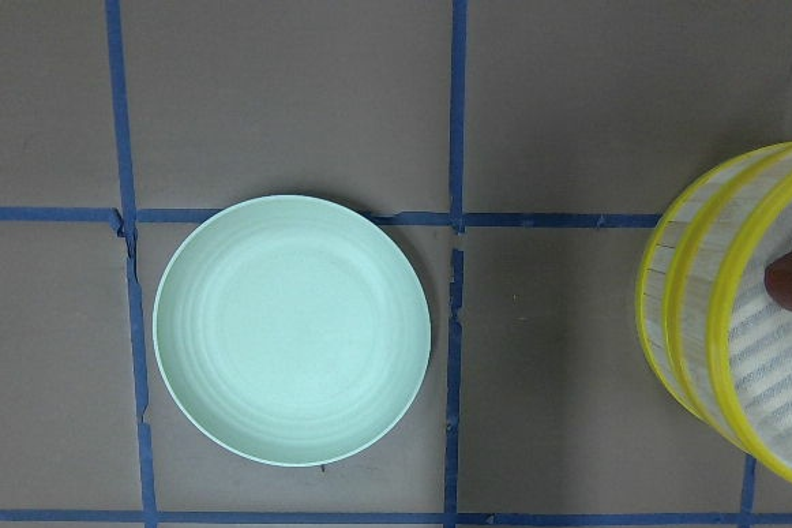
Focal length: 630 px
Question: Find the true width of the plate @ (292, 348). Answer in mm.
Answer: Somewhere near 202 millimeters.

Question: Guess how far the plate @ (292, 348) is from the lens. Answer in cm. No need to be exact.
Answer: The camera is 48 centimeters from the plate @ (292, 348).

